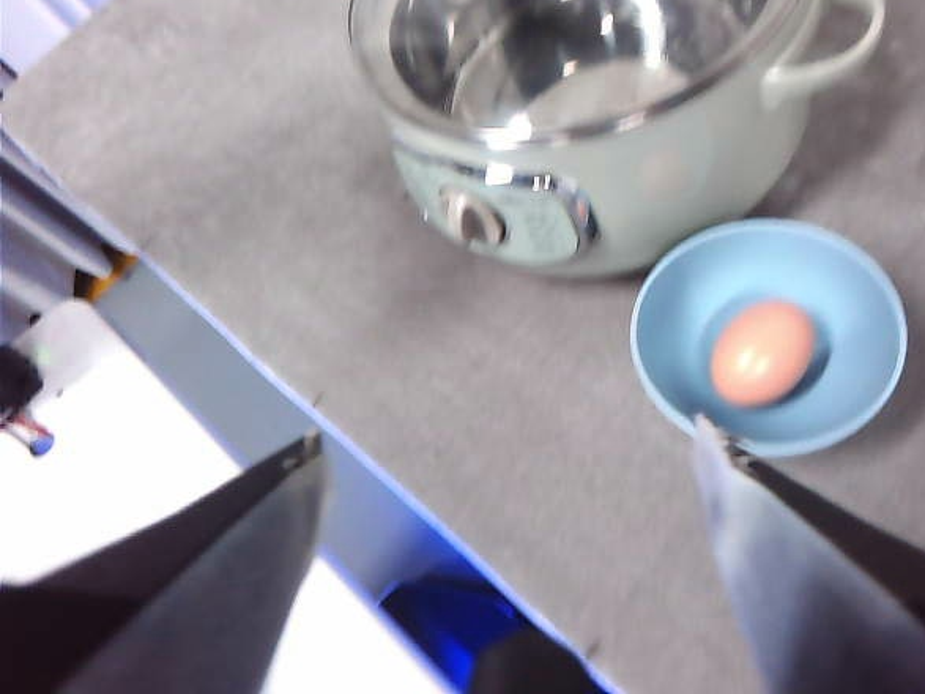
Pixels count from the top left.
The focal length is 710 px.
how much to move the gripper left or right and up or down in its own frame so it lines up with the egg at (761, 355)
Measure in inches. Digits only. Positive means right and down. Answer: 4.7, 2.8
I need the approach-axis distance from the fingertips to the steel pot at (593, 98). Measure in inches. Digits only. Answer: 15.4
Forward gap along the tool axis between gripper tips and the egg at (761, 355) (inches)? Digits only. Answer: 7.8
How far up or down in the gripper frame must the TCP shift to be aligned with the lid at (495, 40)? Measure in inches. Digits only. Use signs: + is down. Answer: -2.8
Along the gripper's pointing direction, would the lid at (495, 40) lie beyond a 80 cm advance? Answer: no
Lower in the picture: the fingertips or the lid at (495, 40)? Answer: the fingertips
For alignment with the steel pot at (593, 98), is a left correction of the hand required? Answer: no
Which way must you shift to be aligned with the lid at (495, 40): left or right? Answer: left
